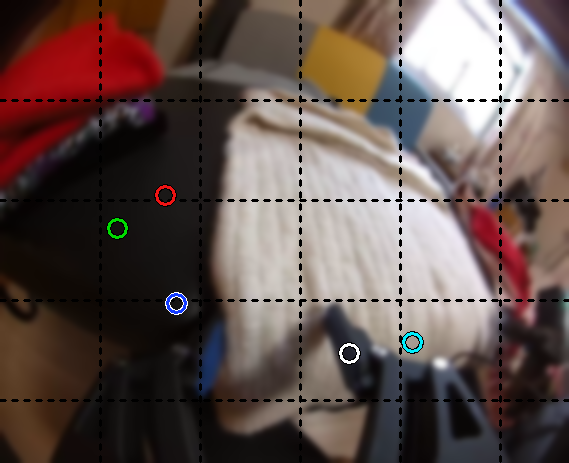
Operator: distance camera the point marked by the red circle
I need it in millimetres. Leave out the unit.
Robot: 154
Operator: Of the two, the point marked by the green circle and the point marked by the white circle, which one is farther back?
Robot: point marked by the green circle
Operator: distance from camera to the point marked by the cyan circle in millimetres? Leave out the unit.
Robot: 144
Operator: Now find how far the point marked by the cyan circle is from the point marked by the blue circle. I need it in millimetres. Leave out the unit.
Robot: 179
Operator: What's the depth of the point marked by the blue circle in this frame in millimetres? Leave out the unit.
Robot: 112
